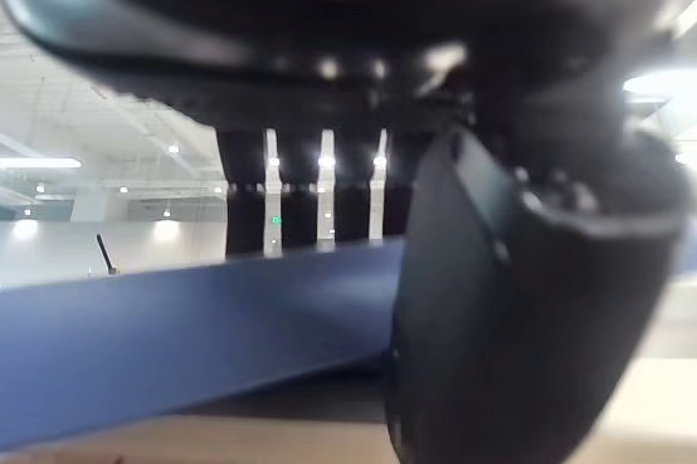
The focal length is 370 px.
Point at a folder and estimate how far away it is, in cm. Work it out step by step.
Position in the image: (151, 343)
Edges: (139, 273), (157, 414)
Apparent size = √((157 − 139)² + (414 − 273)²) = 142 px
Actual size ≈ 2.6 cm
Distance from the camera = focal length × actual size ÷ apparent size = 370 × 2.6 ÷ 142 = 6.8 cm
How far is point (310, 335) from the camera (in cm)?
7.5
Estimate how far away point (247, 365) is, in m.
0.07
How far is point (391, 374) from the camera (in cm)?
6.3
